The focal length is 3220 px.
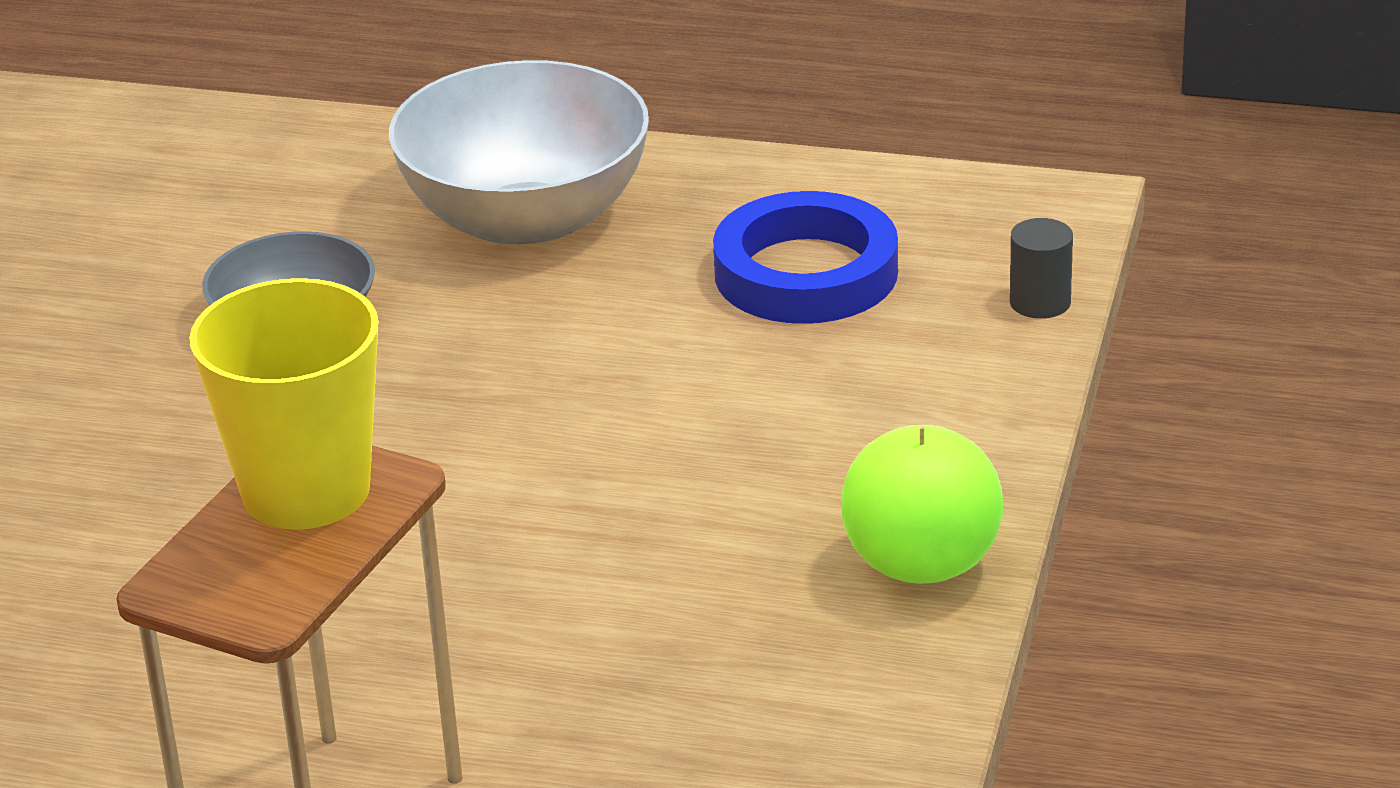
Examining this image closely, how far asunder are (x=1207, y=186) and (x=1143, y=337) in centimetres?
29.4

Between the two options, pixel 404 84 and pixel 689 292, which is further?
pixel 404 84

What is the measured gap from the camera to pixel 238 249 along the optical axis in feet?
6.32

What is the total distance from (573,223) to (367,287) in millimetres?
136

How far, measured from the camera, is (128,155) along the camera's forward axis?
208.1 centimetres

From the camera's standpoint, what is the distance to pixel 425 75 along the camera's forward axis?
3.63m

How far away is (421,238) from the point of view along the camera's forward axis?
1.98m

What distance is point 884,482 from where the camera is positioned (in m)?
1.64

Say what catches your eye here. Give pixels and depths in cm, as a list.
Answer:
- bowl (520, 147): 203.7 cm

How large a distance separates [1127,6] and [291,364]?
2.37 meters

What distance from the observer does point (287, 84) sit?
11.883ft

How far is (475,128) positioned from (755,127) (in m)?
1.49

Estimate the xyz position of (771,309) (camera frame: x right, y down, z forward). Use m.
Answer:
(0.042, -0.050, 1.887)

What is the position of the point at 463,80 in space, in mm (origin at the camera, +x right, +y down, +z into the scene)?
(-148, -197, 2022)

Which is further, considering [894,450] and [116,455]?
[116,455]

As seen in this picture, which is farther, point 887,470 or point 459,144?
point 459,144

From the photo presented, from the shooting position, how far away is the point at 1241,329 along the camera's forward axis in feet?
10.31

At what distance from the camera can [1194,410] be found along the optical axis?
303.4 centimetres
